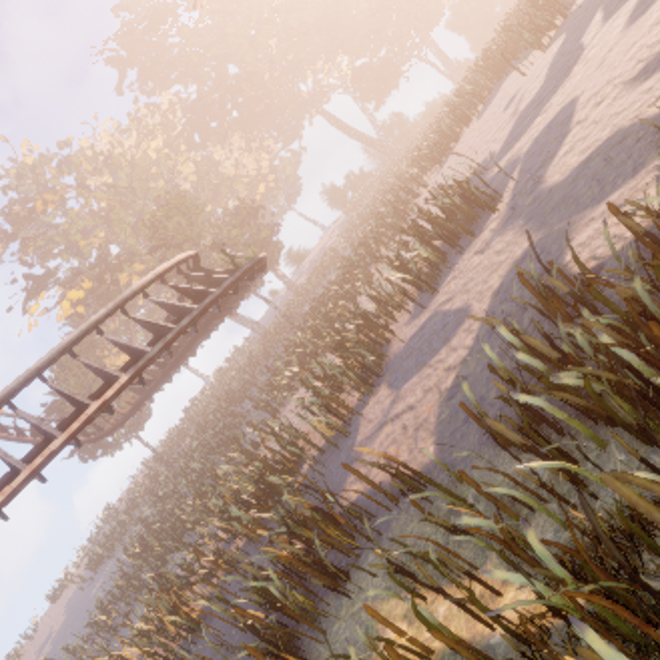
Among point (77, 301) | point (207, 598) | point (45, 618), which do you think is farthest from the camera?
point (45, 618)

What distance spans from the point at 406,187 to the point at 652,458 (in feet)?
81.8

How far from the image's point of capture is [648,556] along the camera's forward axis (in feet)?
15.2

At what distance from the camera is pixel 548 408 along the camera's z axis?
20.3 feet

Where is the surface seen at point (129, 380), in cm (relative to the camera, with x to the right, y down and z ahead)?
(-423, 109, 1346)

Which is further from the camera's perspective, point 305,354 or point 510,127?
point 305,354

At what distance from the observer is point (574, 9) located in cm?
1998

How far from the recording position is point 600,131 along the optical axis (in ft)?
37.4

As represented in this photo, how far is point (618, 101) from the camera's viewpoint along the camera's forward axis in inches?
454

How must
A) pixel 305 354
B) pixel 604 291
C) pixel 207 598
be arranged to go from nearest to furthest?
pixel 604 291 → pixel 207 598 → pixel 305 354

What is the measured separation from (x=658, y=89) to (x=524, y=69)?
1270cm

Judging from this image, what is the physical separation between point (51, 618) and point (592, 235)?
2294 inches

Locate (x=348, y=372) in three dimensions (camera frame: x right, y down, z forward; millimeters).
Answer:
(388, 952, 13965)

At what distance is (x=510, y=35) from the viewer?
991 inches

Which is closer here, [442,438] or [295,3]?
[442,438]

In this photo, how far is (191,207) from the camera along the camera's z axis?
4140 cm

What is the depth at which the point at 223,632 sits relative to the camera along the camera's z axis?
42.0 ft

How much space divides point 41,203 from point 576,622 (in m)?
52.3

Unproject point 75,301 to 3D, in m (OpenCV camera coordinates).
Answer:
(-19.27, -2.00, 48.55)

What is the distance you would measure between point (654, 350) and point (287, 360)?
80.5ft

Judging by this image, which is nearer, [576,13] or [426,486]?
[426,486]

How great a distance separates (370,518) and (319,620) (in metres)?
1.58

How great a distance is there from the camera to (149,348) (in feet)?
48.8
